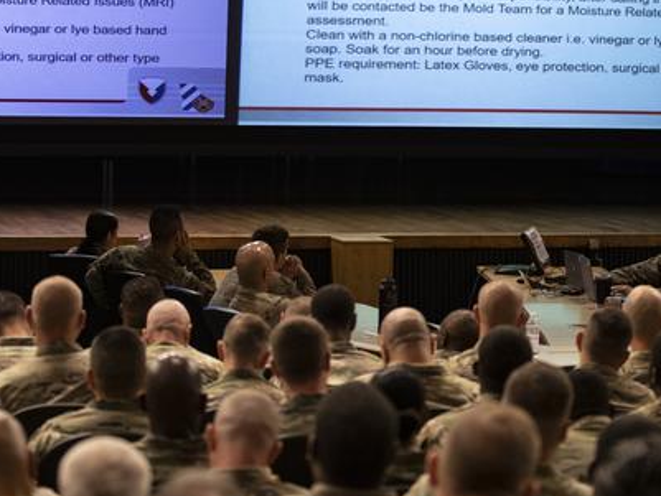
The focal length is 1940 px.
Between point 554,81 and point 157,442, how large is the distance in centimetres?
850

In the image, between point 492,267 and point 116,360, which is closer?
point 116,360

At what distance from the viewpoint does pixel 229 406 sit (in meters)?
3.72

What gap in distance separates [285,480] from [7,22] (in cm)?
734

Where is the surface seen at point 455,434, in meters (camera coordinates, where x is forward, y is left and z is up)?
(3.17, -0.20, -0.30)

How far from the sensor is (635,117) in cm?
1250

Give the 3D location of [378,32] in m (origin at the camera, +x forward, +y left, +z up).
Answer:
(12.14, -0.30, 1.36)

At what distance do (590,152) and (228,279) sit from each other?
456 centimetres

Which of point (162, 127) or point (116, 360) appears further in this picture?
point (162, 127)

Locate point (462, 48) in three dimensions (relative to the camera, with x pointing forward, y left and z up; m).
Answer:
(12.23, -0.84, 1.26)

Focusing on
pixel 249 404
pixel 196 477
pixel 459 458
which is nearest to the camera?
pixel 196 477

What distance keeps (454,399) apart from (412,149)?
7073mm

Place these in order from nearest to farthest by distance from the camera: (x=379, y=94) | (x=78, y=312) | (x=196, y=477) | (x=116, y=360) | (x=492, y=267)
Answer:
(x=196, y=477), (x=116, y=360), (x=78, y=312), (x=492, y=267), (x=379, y=94)

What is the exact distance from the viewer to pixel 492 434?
312 cm

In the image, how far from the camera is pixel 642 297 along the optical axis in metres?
6.04

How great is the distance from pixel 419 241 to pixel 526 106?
6.21ft

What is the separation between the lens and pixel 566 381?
4.10 m

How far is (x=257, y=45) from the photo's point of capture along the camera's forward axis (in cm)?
1209

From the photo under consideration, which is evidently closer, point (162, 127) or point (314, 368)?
point (314, 368)

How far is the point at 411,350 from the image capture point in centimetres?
547

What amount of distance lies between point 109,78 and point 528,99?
8.74 feet

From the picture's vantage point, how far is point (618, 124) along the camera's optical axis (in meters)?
12.5

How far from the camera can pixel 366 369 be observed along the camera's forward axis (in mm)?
5913
